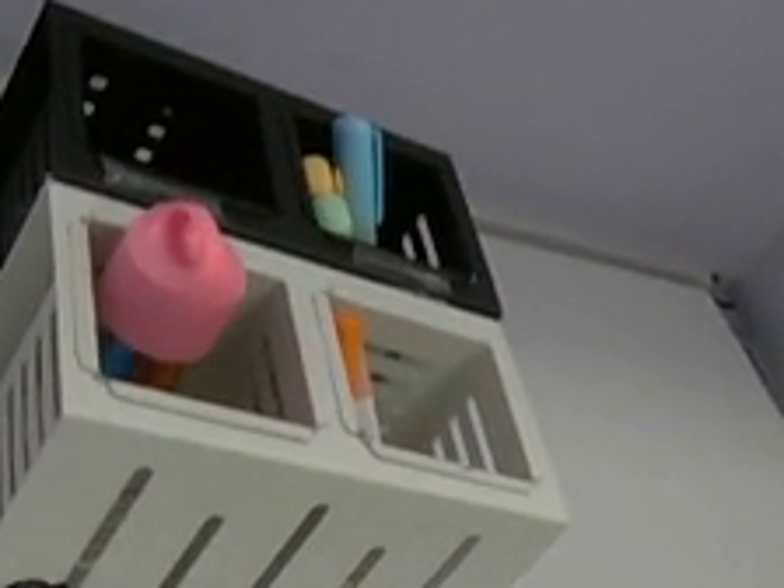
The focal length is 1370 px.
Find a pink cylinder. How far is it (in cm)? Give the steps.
Position in the image: (169, 288)
Opposite edges: (137, 347), (210, 216)
Size in the image = √((210 - 137)² + (347 - 216)²) = 150 px
True size ≈ 4.8 cm
Depth = focal length × true size / size in the image = 1370 × 4.8 / 150 = 43.8 cm
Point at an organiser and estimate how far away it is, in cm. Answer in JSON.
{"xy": [288, 558], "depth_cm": 46.8}
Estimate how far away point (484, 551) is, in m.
0.493
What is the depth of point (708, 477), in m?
0.843
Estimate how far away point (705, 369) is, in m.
0.934
